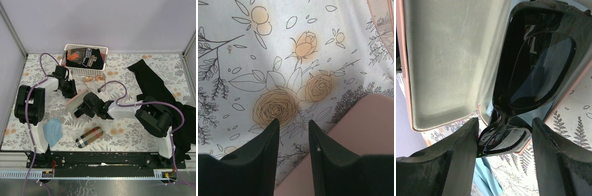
Measured left/right from the fingertips, the open pink case @ (450, 61) sits 4.4 centimetres to the left.
The black-framed sunglasses @ (535, 65) lie to the gripper's right.
The forward distance from the fingertips along the gripper's pointing direction to the open pink case @ (450, 61) is 3.1 centimetres.
